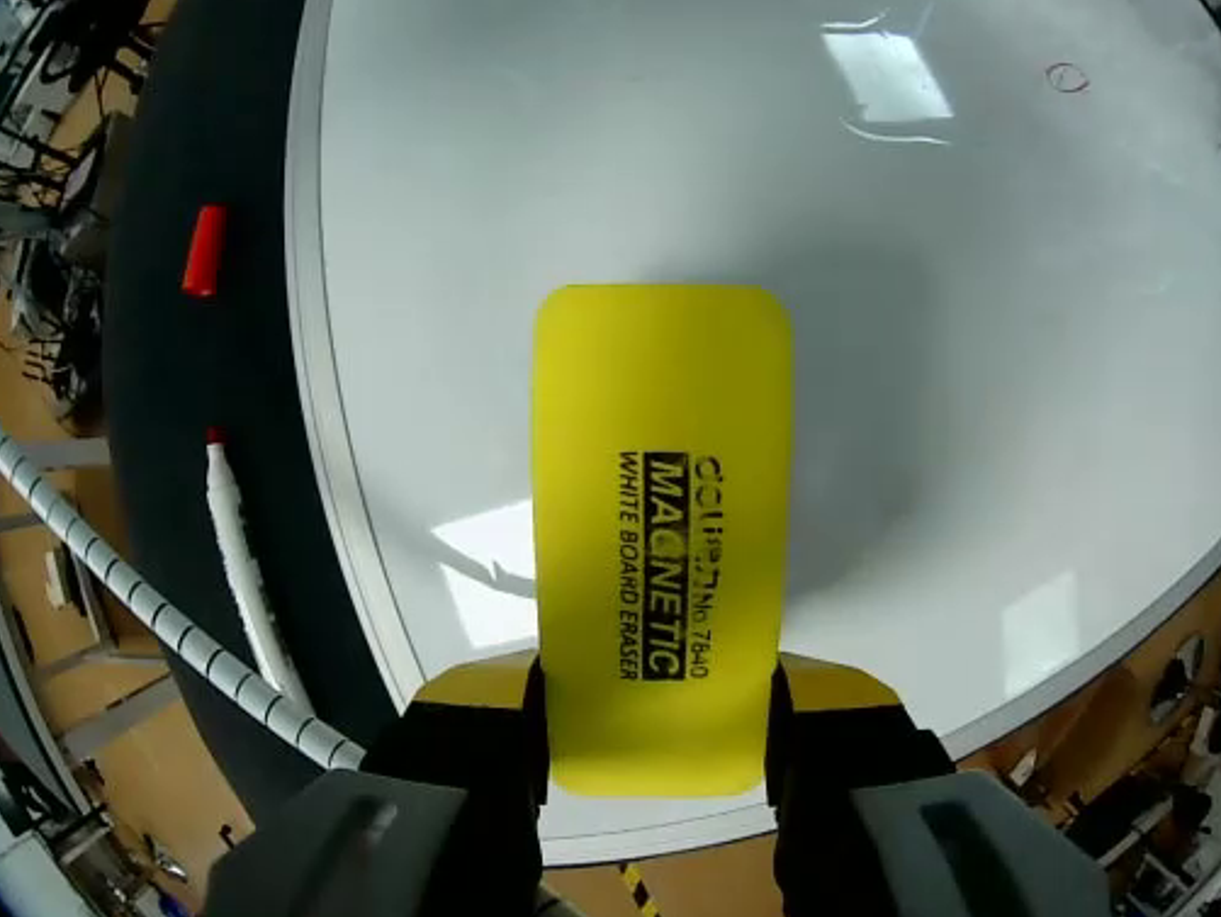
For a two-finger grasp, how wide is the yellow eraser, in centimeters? 4.3
